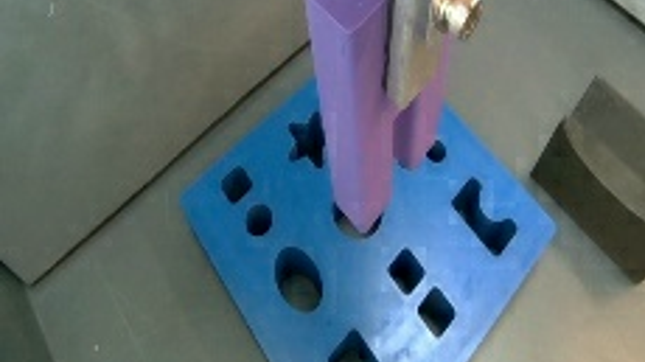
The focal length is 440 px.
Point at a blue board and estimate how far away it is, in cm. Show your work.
Position in the image: (365, 338)
Edges: (267, 352), (492, 154)
Size in the image = √((492 − 267)² + (352 − 154)²) = 300 px
Real size ≈ 23.1 cm
Distance from the camera = focal length × real size / size in the image = 440 × 23.1 / 300 = 33.9 cm
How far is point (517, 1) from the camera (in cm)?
54.9
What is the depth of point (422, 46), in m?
0.132
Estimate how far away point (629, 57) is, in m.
0.517
